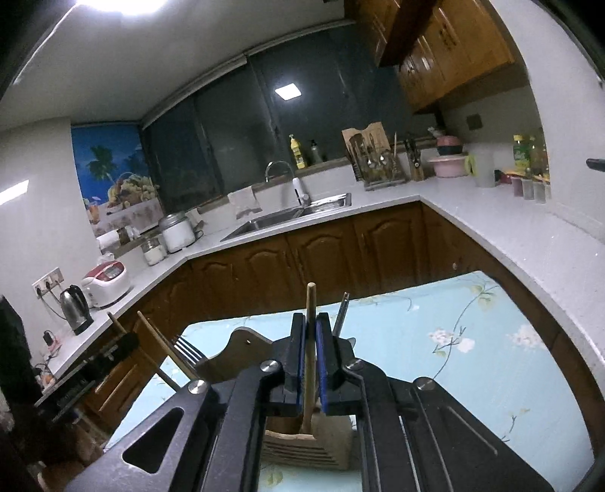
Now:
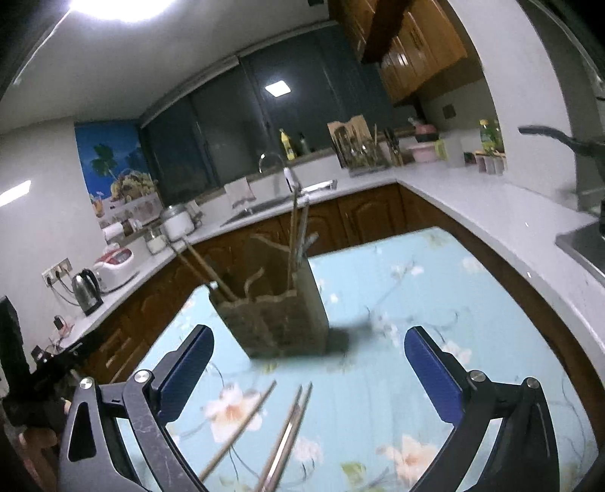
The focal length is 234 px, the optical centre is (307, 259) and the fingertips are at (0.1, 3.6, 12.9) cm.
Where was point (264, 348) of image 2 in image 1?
[265, 455]
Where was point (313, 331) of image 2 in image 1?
[333, 454]
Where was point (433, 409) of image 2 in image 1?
out of view
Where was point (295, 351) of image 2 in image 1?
[307, 464]
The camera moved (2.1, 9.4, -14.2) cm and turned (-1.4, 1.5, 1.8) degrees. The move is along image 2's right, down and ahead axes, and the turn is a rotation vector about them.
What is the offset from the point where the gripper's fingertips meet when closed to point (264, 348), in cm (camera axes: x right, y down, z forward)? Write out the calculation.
Same point in image 1: (265, 455)
Lens distortion: too large to triangulate
Estimated depth ≈ 35.6 cm
Right of the camera ≈ -7.0 cm
Down from the camera ≈ 14.6 cm
Offset = (right, down, depth) − fingertips = (-7.0, 14.6, 35.6) − (0.1, 3.6, 12.9) = (-7.1, 11.0, 22.7) cm
Between the fingers? no
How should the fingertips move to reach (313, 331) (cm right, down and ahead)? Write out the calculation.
Same point in image 1: (333, 454)
Lens distortion: too large to triangulate
Estimated depth ≈ 32.0 cm
Right of the camera ≈ 0.8 cm
Down from the camera ≈ 10.3 cm
Offset = (right, down, depth) − fingertips = (0.8, 10.3, 32.0) − (0.1, 3.6, 12.9) = (0.7, 6.7, 19.1) cm
Between the fingers? no
